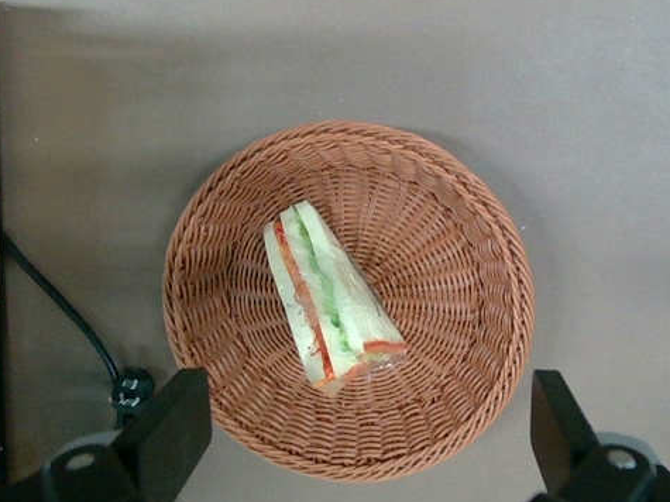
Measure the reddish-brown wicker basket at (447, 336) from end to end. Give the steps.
True span ~ 28.8 cm
Edge pixels: (164, 301), (531, 301)
Span in pixels = 531 - 164 = 367 px
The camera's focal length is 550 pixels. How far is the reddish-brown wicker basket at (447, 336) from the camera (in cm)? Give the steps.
Distance from the camera = focal length * true span / span in pixels = 550 * 28.8 / 367 = 43.2 cm
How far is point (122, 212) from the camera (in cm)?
48.1
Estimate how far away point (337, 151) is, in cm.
42.6
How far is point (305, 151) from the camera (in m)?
0.419
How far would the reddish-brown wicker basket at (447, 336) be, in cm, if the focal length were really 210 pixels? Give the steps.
Distance from the camera = focal length * true span / span in pixels = 210 * 28.8 / 367 = 16.5 cm
